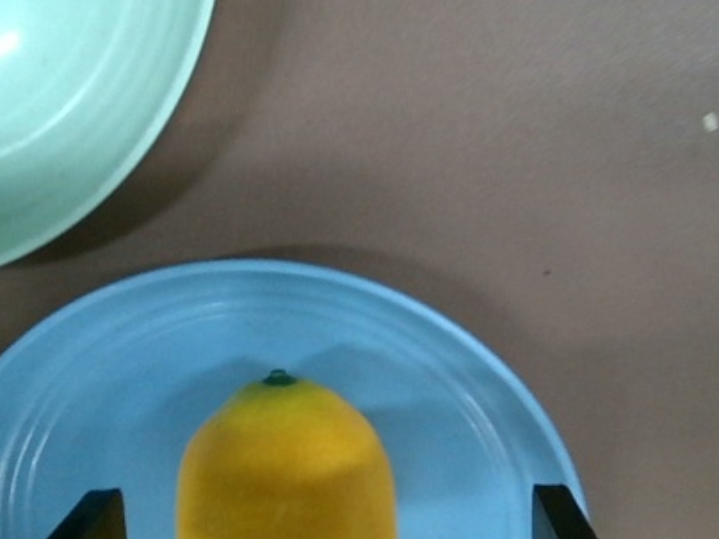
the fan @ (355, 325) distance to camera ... No fan in view.
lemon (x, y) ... (290, 522)
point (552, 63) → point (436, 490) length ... 136 mm.
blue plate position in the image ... (34, 406)
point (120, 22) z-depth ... 191 mm.
